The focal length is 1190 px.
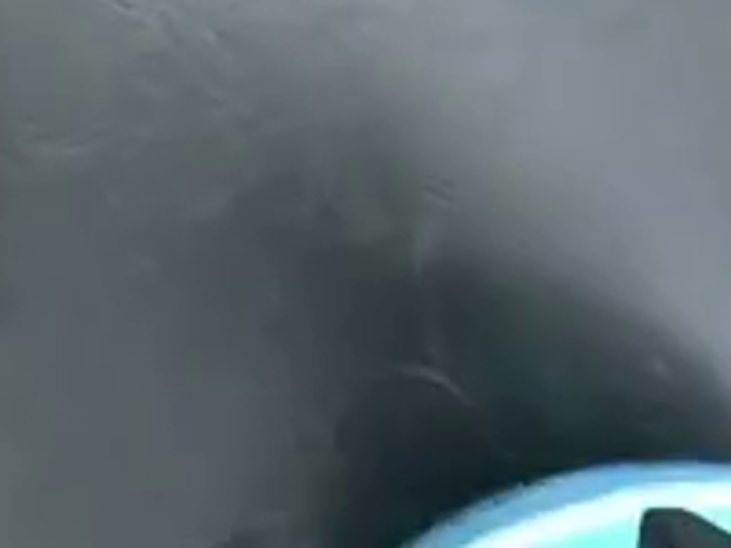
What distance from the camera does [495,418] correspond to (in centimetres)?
22.4

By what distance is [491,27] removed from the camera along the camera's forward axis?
21.5 cm

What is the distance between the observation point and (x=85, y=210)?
0.714 ft

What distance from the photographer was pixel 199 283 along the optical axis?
0.220m

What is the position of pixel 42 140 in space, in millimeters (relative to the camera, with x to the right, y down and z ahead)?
(-59, -24, 216)

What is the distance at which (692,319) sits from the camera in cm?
22.3

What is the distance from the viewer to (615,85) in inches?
8.55

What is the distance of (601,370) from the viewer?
0.732ft

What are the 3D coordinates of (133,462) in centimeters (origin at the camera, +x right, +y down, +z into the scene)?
(-4.5, 3.6, 22.4)

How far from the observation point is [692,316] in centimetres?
22.2

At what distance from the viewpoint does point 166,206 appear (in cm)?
21.8
